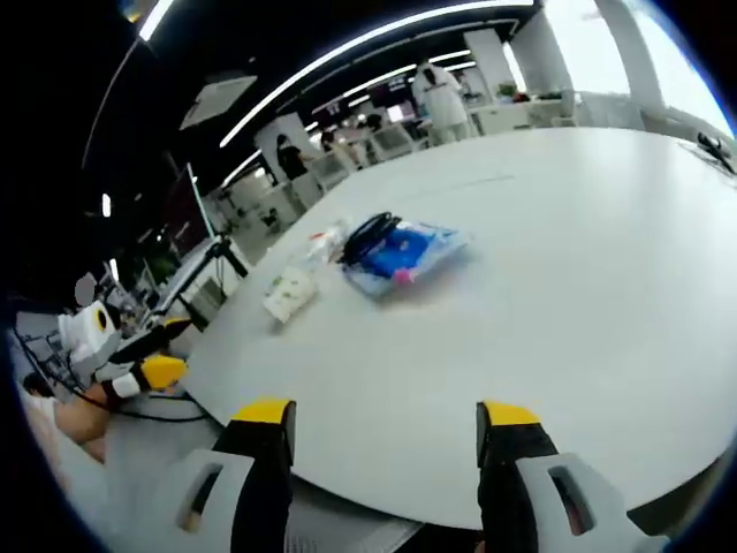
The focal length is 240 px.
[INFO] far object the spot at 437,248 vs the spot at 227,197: the spot at 227,197
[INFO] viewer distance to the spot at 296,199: 385 centimetres
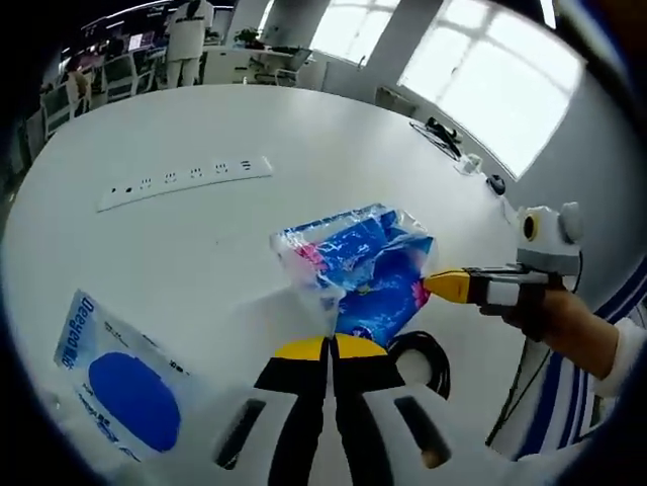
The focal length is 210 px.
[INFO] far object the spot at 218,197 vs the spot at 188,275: the spot at 218,197
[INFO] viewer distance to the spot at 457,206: 55 centimetres
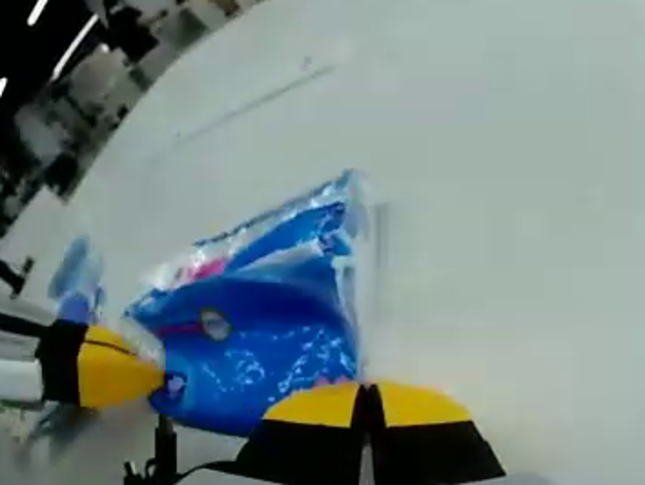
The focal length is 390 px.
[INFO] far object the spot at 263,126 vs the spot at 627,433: the spot at 263,126
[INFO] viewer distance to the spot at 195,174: 34 centimetres
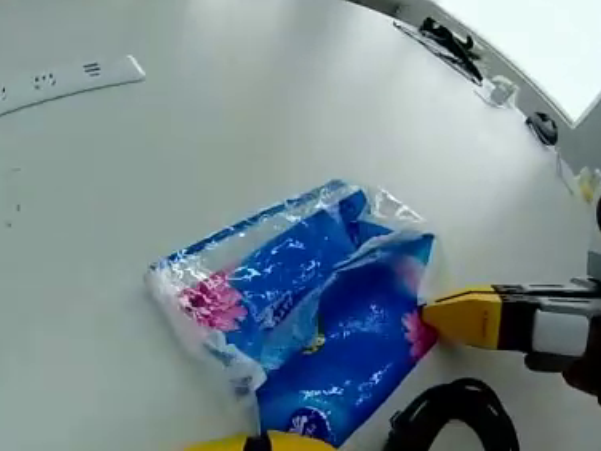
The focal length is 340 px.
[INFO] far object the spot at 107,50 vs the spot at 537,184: the spot at 537,184
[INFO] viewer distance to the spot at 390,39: 74 centimetres
